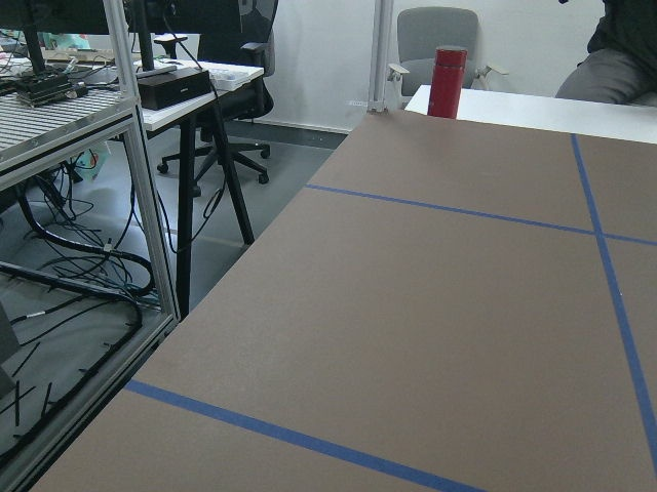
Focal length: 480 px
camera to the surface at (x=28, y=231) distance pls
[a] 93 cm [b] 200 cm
[b] 200 cm
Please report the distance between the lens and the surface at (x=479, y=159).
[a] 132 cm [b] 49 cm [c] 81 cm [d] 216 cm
[c] 81 cm
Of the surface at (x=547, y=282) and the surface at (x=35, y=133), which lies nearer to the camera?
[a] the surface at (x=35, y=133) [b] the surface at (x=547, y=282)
[b] the surface at (x=547, y=282)
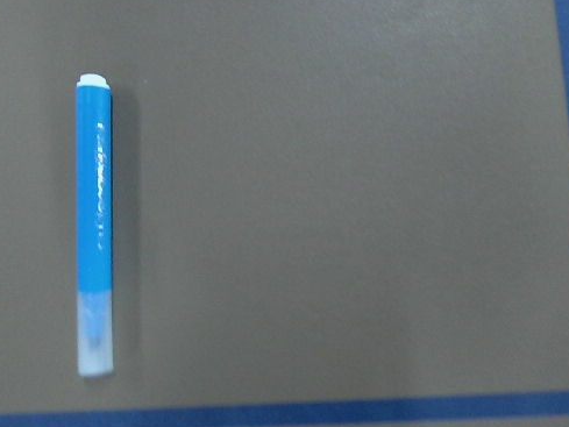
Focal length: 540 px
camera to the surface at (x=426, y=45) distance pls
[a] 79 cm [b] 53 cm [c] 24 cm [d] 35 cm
[c] 24 cm
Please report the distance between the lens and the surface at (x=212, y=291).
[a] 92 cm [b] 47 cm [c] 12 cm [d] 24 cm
[d] 24 cm
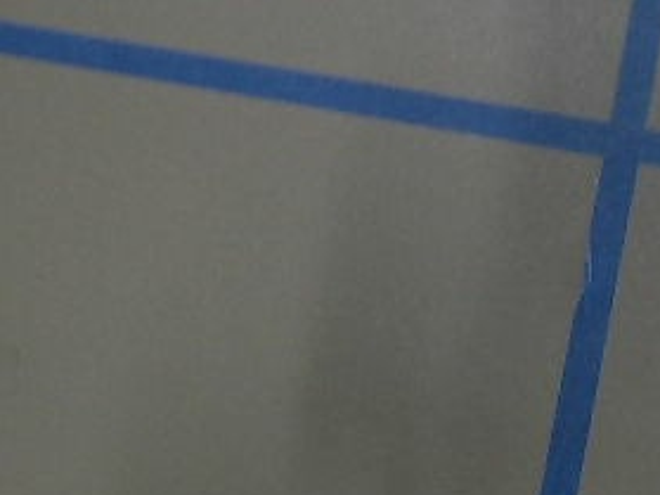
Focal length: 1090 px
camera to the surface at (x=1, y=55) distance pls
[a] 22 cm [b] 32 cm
[b] 32 cm
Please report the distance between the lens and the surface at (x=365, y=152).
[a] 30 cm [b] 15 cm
[a] 30 cm
